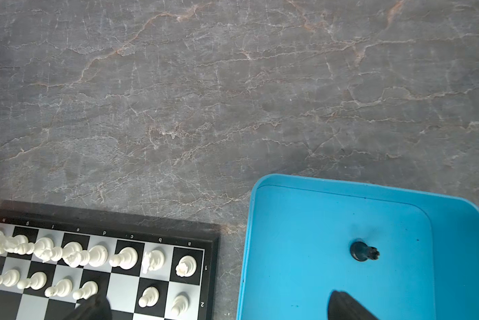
| sideways and up-down gripper shift to the board at pixel column 4, row 317 (centimetres; use signs: + is left and down) | 22, 15 |
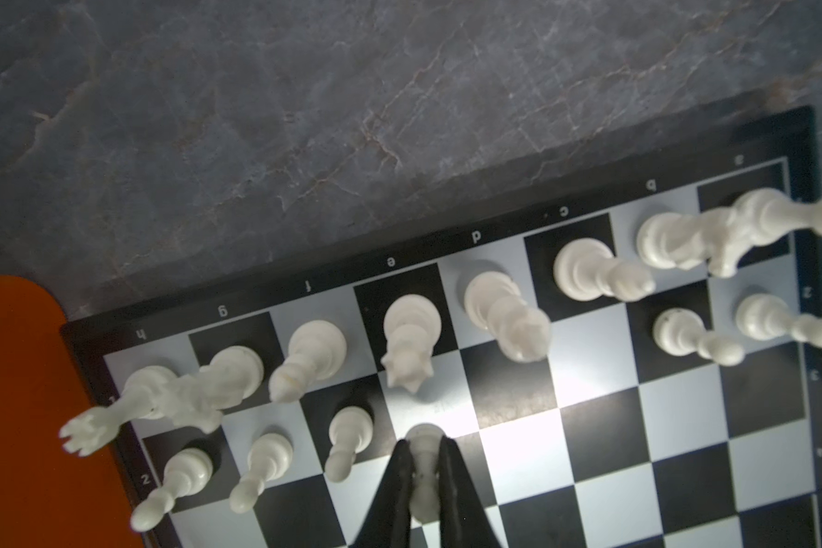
| sideways and up-down gripper shift to the white pawn at pixel column 682, row 336 (centimetres; count left and down as positive) | -9, -2 |
